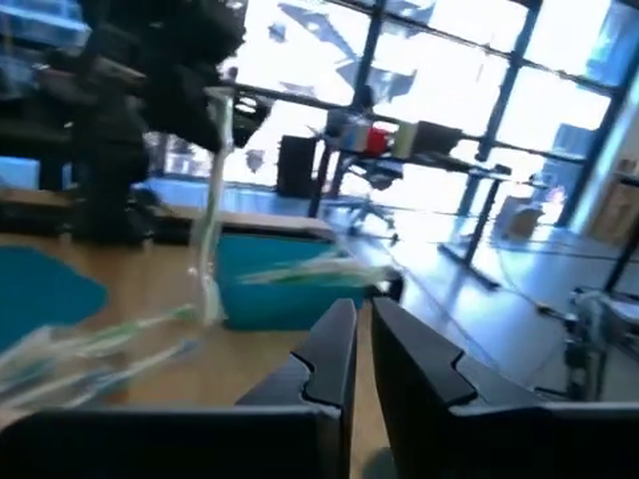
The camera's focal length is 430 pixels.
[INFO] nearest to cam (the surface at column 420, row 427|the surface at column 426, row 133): surface at column 420, row 427
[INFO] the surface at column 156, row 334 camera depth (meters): 0.5
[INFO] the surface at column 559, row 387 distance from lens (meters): 2.0
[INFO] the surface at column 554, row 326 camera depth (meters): 2.7
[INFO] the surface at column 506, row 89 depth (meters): 4.0
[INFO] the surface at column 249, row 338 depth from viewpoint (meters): 0.5
